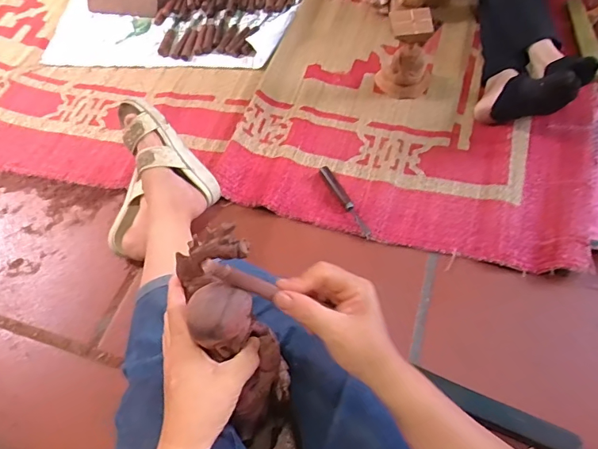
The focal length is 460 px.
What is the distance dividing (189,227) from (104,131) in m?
0.42

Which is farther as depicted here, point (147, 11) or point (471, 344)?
point (147, 11)

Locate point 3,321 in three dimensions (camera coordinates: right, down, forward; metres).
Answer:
(-0.518, 0.170, 0.804)

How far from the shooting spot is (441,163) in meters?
0.92

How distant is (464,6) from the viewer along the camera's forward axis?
44.96 inches

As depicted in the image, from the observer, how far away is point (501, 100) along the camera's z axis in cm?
93.0

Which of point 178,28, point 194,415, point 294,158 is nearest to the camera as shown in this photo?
point 194,415

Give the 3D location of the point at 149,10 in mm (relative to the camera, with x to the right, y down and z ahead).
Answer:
(-403, -577, 1237)

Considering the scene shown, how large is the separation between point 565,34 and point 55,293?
120.6 cm

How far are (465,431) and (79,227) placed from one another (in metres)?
0.79

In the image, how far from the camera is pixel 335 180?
0.91 m

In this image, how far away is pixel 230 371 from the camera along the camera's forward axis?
38.3 centimetres

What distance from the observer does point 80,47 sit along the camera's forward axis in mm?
1172

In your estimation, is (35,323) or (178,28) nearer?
(35,323)

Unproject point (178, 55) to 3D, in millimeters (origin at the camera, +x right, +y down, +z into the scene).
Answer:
(-295, -416, 1126)

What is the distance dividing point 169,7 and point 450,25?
2.430ft

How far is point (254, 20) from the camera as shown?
3.854 feet

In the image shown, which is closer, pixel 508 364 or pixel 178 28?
pixel 508 364

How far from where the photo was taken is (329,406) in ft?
1.65

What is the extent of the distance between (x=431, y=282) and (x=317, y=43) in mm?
680

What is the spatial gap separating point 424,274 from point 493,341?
6.02 inches

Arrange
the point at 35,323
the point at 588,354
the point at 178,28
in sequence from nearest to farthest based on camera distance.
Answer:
1. the point at 588,354
2. the point at 35,323
3. the point at 178,28

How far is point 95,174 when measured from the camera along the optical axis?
95.8 centimetres
